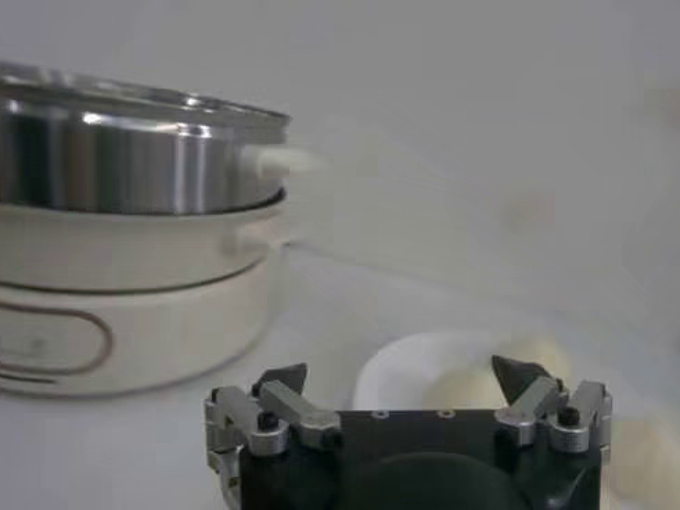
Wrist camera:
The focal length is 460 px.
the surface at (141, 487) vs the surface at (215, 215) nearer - the surface at (141, 487)
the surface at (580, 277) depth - 609 mm
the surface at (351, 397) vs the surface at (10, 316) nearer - the surface at (10, 316)
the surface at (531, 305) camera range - 640 mm
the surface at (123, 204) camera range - 297 mm
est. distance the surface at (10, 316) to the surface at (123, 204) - 100 mm
